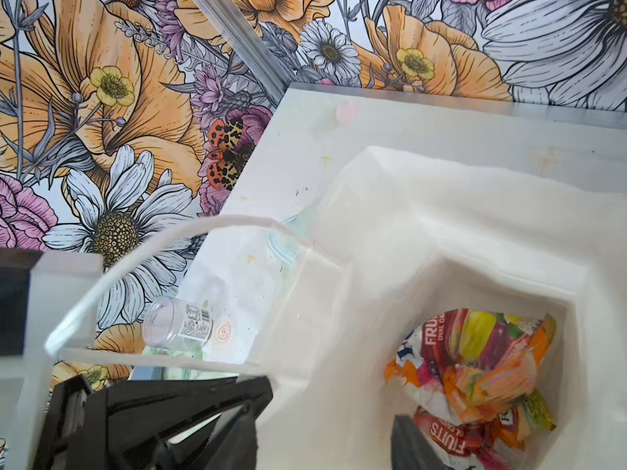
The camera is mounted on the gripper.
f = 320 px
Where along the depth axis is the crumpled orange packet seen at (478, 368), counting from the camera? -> It's roughly 26.9 cm from the lens.
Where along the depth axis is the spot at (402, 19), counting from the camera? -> It's roughly 43.7 cm from the lens.
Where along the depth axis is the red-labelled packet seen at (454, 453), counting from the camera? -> It's roughly 28.1 cm from the lens.
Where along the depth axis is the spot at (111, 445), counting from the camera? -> It's roughly 13.4 cm from the lens.
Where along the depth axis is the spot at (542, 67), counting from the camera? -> It's roughly 38.2 cm from the lens.
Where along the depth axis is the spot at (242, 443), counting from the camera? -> It's roughly 8.0 cm from the lens.
